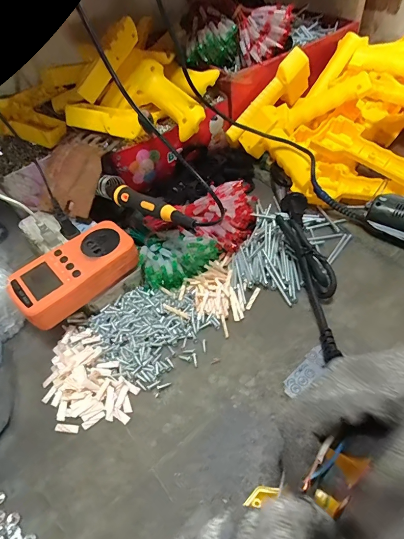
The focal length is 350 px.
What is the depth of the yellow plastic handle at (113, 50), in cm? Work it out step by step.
Edges: (133, 21), (81, 96)
Real span ≈ 12.5 cm
Apparent span = √((133 − 81)² + (96 − 21)²) = 91 px
Distance from the camera = focal length × real span ÷ apparent span = 350 × 12.5 ÷ 91 = 48.1 cm
